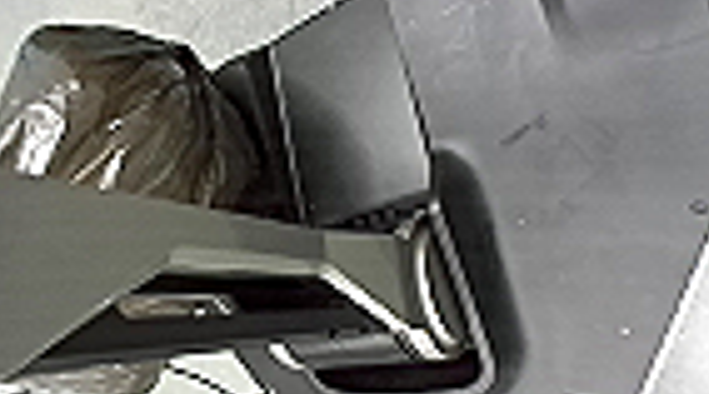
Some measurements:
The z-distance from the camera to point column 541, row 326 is 38.1 cm.
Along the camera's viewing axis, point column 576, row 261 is 36.3 cm out.
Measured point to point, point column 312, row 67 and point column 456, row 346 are 35.7 cm apart.
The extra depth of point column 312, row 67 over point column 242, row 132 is 9.5 cm.
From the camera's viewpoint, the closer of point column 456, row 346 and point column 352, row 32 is point column 456, row 346.
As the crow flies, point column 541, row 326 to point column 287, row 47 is 42.5 cm.
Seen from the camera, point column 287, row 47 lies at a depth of 56.4 cm.
